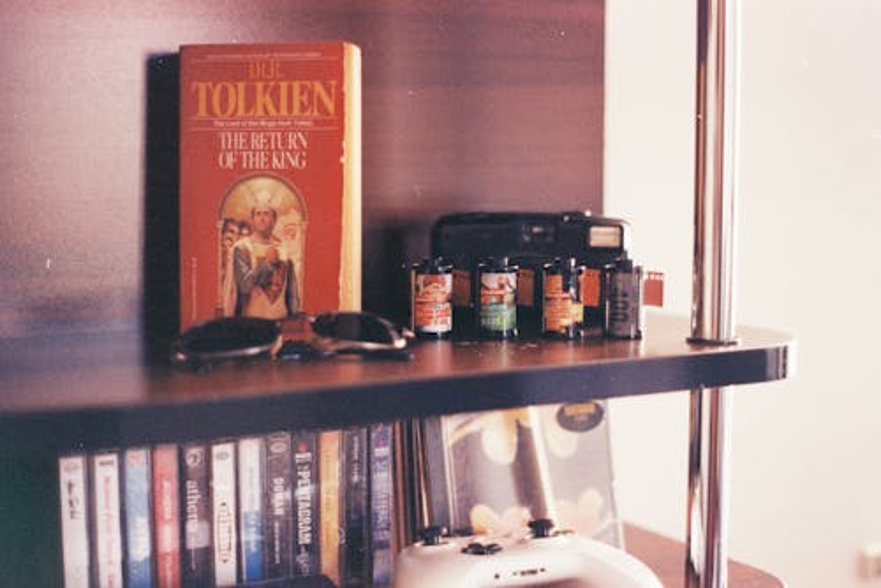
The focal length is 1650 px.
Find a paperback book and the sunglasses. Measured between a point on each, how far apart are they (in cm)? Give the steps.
Paperback book: pixel (268, 180), depth ≈ 103.1 cm
Sunglasses: pixel (289, 338), depth ≈ 100.0 cm
Offset in the image plane ≈ 10.0 cm
Depth offset = 103.1 − 100.0 = 3.1 cm
Distance = √(offset in the image plane² + depth offset²) = √(10.0² + 3.1²) = 10.5 cm
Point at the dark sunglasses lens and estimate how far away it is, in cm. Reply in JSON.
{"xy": [229, 335], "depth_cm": 91.7}
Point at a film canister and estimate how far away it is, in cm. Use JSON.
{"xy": [432, 298], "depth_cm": 101.4}
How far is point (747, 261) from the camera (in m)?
1.48
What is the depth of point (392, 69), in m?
1.15
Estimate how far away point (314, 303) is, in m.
1.03
